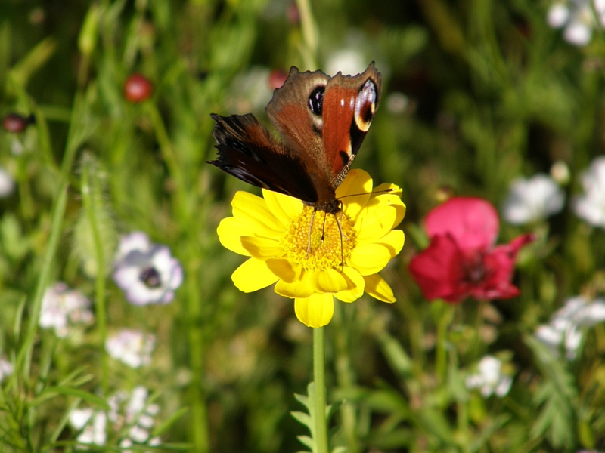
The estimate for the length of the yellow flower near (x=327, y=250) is 4.2 cm.
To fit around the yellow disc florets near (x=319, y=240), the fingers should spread 1.8 cm.
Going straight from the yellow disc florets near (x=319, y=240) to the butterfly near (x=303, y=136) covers 3.1 cm.
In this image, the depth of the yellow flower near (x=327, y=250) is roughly 22.1 cm.
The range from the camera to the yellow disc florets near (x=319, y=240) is 22.4 cm.
